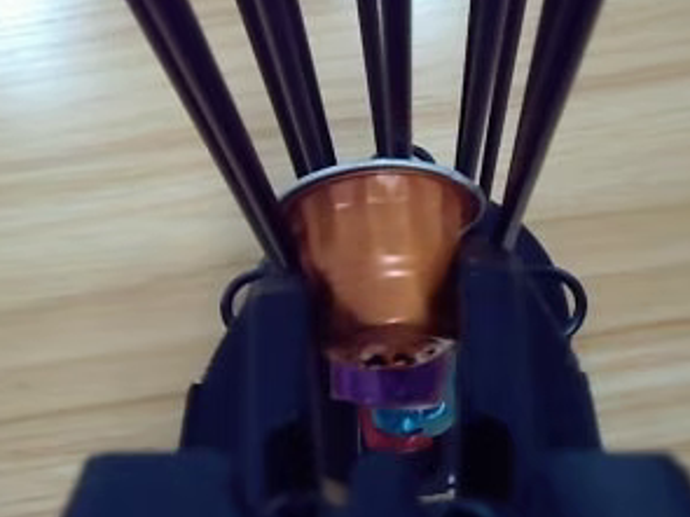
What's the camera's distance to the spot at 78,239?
Roughly 26.2 cm.
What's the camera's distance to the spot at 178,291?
Roughly 25.1 cm.
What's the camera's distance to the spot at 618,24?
Roughly 27.9 cm.
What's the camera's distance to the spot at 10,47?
Roughly 29.9 cm.
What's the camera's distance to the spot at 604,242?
Roughly 24.4 cm.
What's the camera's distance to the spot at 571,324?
Roughly 22.2 cm.
